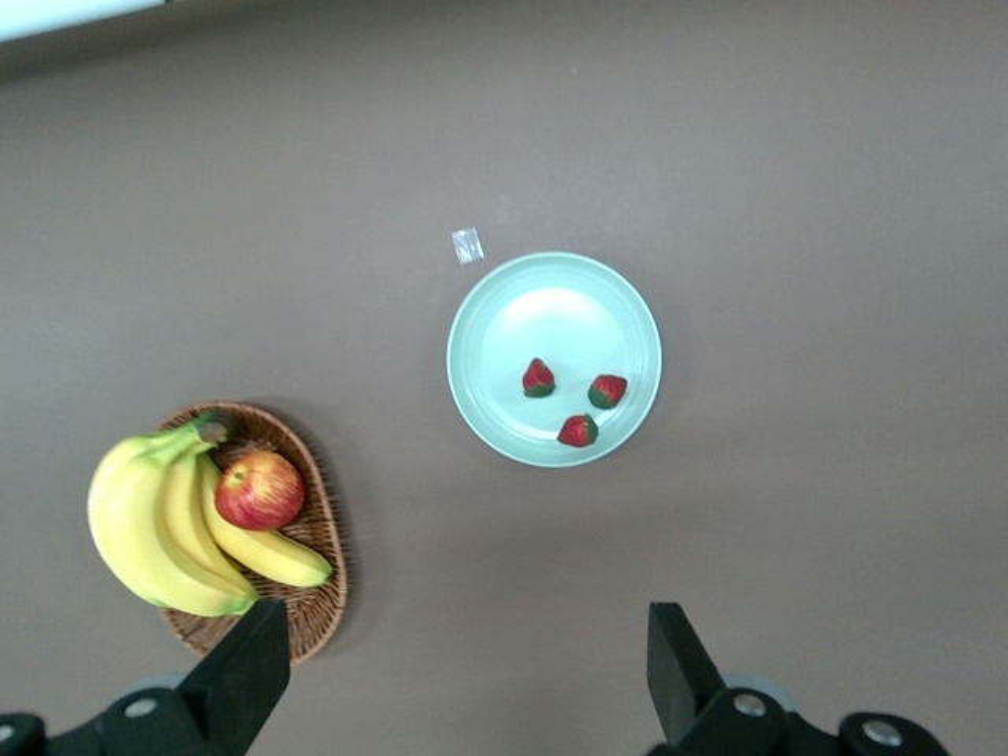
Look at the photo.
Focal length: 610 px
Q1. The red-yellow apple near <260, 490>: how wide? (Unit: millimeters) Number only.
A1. 73

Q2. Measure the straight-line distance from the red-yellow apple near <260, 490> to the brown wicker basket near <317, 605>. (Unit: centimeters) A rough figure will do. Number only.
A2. 15

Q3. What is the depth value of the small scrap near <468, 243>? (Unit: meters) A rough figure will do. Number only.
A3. 0.58

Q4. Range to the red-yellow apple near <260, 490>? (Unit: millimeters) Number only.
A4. 554

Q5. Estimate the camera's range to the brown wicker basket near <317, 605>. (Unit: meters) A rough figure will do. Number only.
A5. 0.62

